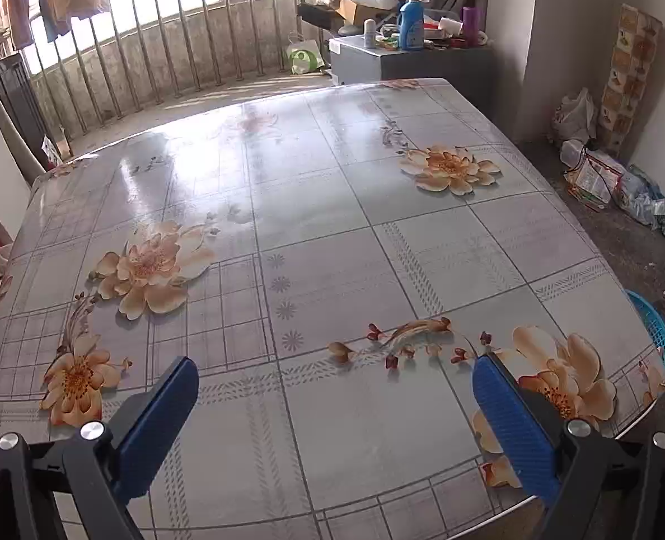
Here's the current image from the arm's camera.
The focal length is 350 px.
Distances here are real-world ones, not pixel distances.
Input: Please estimate how far the spot at pixel x=240, y=514 lies from the spot at pixel x=257, y=55. Roughly is fine. Answer in a sentence.
Output: I'd say 2483 millimetres.
Input: How far is the spot at pixel x=342, y=111 to the spot at pixel x=182, y=60? Roughly is fine. Answer in a sentence.
Output: It comes to 2067 millimetres.
Input: What is the depth value of the spot at pixel x=257, y=55? Roughly is fine. Tell me briefly.
Output: 1987 millimetres, roughly.
Input: How far is it from the spot at pixel x=463, y=488 over to the spot at pixel x=113, y=467? Roughly is fine. Tell me briefly.
Output: Estimated: 172 millimetres.
